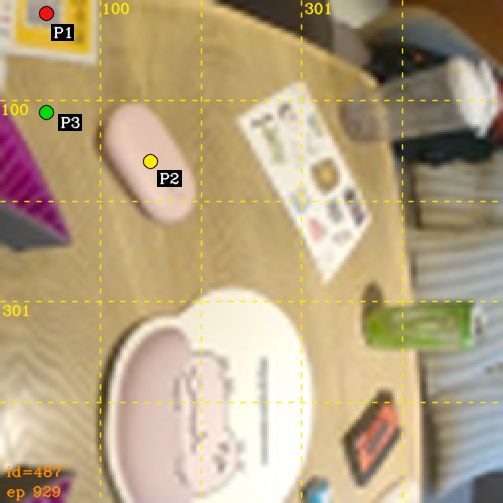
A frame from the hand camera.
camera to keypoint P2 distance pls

Approx. 37.1 cm.

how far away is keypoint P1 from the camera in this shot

Approx. 33.7 cm.

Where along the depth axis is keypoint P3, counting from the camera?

Approx. 33.0 cm.

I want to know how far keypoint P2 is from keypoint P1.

Approx. 16.5 cm.

